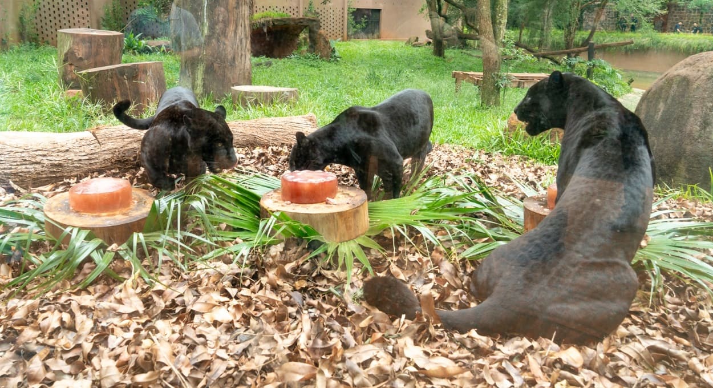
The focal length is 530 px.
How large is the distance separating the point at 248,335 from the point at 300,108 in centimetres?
327

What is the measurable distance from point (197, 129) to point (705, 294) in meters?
3.21

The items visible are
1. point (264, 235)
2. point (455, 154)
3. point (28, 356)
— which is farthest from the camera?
point (455, 154)

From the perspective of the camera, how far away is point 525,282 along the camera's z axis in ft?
7.88

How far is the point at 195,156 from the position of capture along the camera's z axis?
3717 millimetres

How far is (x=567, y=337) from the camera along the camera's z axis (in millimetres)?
2322

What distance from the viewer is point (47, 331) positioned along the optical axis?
2.41 metres

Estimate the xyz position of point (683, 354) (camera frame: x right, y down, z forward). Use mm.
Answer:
(1420, 696, 2289)

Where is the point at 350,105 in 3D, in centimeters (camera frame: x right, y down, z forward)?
(-5, -79, 469)

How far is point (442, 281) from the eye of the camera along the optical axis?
2951mm

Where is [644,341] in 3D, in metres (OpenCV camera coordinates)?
(1.30, 0.67, 2.38)

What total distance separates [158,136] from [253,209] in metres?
0.85

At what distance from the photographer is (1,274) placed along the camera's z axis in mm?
2924

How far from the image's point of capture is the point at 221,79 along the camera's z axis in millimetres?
5008

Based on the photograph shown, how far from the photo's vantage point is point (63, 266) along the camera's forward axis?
2.88m

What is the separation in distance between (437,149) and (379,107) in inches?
56.4

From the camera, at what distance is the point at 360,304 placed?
267 centimetres

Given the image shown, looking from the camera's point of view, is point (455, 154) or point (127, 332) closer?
point (127, 332)

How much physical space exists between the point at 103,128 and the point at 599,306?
13.6 feet

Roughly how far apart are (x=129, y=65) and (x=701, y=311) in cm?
487

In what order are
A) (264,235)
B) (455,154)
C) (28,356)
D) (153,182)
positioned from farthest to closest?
(455,154)
(153,182)
(264,235)
(28,356)

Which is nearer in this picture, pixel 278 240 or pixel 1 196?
pixel 278 240

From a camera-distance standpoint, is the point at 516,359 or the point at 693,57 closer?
the point at 516,359
